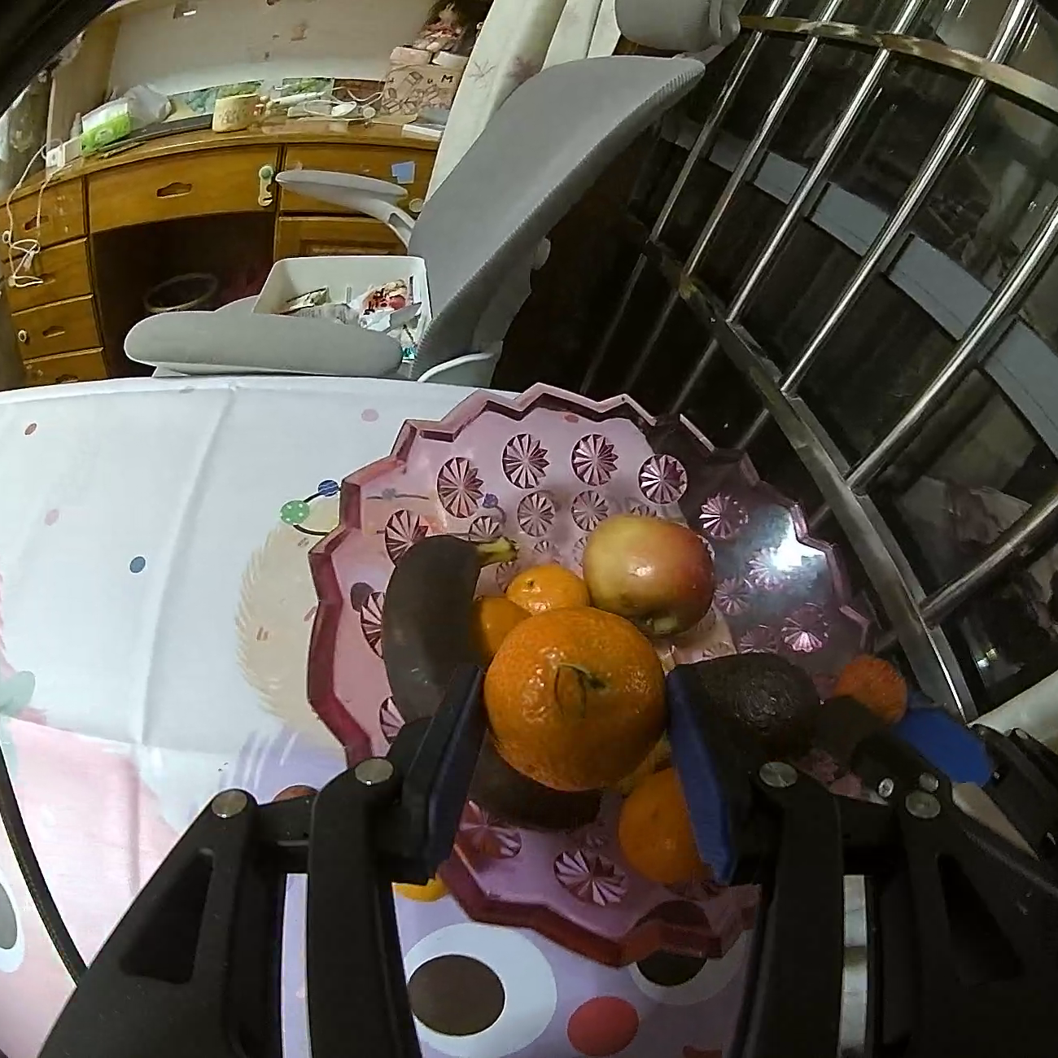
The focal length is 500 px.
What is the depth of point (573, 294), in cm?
75.7
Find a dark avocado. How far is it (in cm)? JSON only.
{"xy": [756, 701], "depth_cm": 19.4}
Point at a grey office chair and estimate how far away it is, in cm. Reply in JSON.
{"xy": [540, 196], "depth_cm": 32.8}
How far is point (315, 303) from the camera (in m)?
0.632
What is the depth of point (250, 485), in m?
0.249
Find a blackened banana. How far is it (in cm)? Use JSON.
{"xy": [426, 619], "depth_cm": 17.1}
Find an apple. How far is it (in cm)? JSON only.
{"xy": [648, 574], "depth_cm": 22.8}
